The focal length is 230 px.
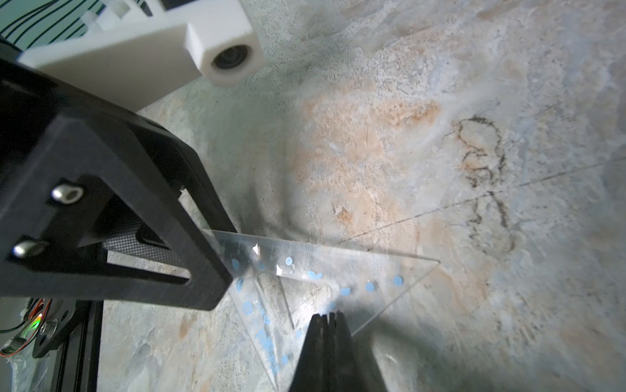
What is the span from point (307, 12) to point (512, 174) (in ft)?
0.611

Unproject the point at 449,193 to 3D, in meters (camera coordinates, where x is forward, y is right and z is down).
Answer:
(0.092, 0.056, -0.001)

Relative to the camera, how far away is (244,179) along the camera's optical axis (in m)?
0.162

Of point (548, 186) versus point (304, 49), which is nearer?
point (548, 186)

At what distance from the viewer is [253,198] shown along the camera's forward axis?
0.494ft

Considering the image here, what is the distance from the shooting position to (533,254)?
0.073 metres

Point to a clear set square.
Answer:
[311,275]

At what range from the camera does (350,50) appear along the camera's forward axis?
0.146 m

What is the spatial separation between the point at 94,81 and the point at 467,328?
168 mm

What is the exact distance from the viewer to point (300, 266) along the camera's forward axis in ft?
0.379

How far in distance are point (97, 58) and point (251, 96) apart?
0.107 meters

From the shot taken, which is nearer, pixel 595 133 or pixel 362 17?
pixel 595 133

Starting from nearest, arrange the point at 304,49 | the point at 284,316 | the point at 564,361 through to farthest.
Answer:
the point at 564,361 → the point at 284,316 → the point at 304,49

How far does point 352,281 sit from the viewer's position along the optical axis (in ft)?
0.331

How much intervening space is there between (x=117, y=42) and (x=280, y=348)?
0.137m

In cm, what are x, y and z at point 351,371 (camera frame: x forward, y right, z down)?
(6.6, 1.1, 4.7)

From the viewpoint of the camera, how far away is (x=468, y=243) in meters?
0.084

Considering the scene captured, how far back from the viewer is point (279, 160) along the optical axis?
0.149 meters
